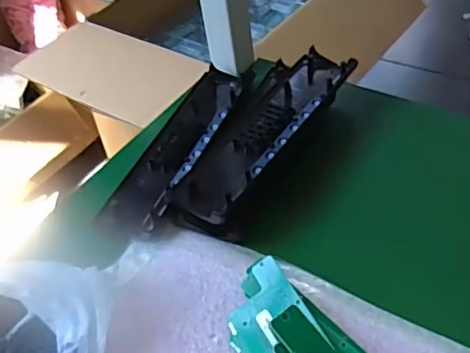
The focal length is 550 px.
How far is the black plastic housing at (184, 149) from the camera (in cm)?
57.4
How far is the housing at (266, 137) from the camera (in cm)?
55.3
